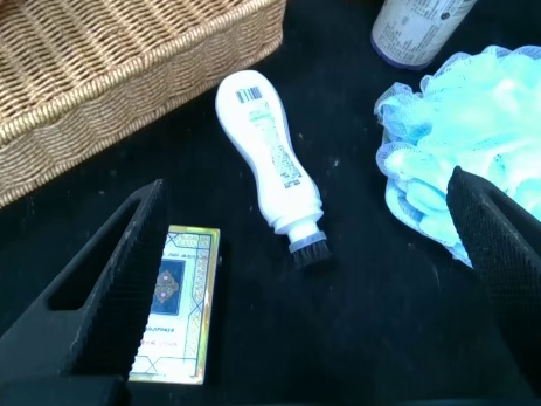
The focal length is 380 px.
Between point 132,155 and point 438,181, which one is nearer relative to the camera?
point 438,181

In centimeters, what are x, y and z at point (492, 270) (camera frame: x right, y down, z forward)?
(5.8, 1.8, 9.7)

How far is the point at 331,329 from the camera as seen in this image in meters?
0.26

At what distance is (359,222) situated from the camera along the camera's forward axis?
0.29 meters

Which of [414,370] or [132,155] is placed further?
[132,155]

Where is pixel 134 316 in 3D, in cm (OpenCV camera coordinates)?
(-3.2, 2.7, 9.1)

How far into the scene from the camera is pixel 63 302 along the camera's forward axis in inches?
3.00

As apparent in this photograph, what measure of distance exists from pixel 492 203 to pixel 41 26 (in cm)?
34.1

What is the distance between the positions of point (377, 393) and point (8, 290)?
0.25 m

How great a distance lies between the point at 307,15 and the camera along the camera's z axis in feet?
1.14

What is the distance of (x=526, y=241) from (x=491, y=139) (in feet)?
0.49

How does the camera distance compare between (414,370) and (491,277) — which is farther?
(414,370)

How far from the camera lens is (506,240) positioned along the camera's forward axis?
0.09m

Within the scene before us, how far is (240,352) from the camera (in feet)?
0.81

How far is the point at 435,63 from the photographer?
34.5 centimetres

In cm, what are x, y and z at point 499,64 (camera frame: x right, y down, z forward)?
(14.6, -8.8, 23.4)

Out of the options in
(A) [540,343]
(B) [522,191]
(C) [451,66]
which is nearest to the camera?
(A) [540,343]

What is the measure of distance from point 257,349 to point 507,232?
0.20 metres

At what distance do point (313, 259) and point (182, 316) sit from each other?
0.297 ft

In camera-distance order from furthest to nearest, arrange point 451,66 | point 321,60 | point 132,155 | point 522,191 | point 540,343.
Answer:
point 321,60 → point 132,155 → point 451,66 → point 522,191 → point 540,343

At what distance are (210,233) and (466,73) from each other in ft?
0.64

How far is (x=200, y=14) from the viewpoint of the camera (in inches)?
12.68

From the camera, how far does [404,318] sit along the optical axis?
0.27 meters
